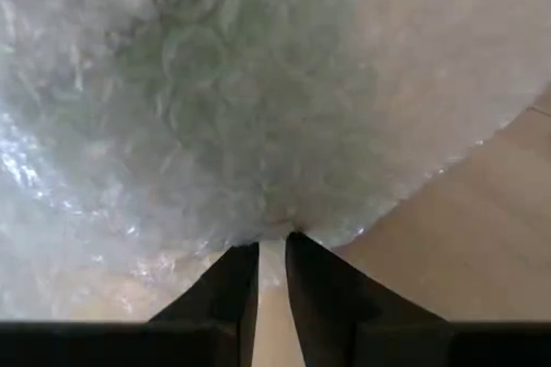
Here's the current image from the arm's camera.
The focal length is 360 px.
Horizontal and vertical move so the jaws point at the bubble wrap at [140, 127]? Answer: 0.037 m to the left, 0.037 m up
